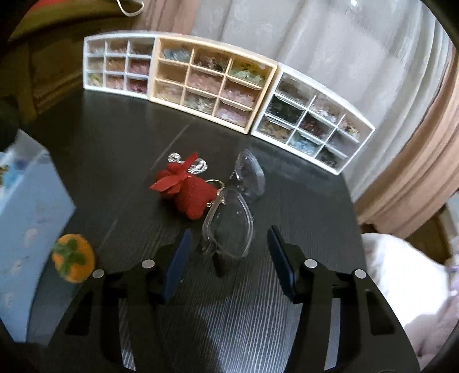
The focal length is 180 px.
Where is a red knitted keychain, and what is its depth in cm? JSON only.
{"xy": [190, 190], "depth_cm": 13.5}
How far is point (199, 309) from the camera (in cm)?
10.2
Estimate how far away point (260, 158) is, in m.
0.239
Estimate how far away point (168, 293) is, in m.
0.068
